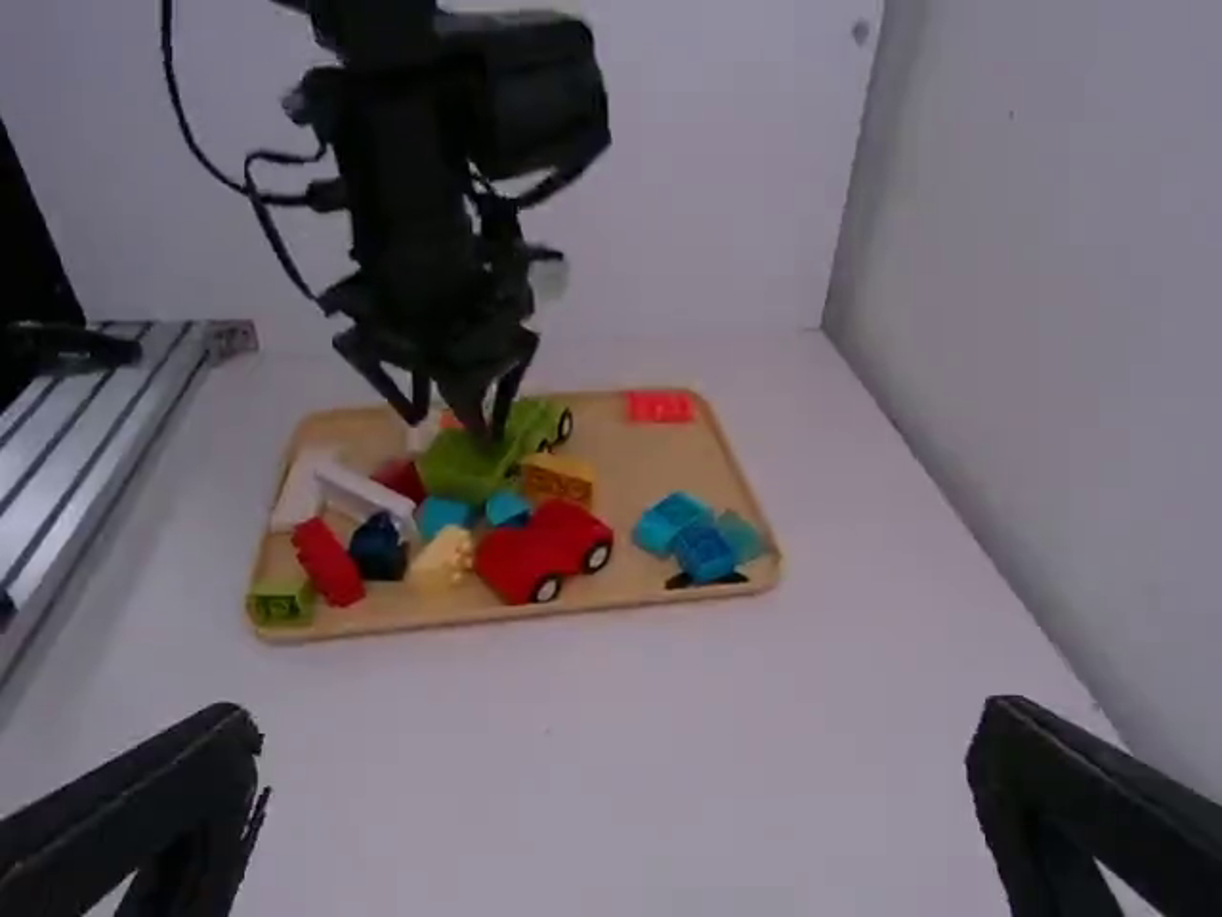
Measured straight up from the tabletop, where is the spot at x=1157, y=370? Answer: 182 mm
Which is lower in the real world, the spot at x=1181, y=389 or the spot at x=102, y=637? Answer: the spot at x=102, y=637
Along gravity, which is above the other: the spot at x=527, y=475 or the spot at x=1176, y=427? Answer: the spot at x=1176, y=427
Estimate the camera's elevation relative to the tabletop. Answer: 397 mm
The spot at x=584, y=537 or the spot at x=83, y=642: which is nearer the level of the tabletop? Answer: the spot at x=83, y=642
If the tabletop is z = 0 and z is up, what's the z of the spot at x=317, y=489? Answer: 19 mm
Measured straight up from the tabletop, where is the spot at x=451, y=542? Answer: 34 mm
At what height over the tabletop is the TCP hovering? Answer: 311 mm
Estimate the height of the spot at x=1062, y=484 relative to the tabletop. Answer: 75 mm
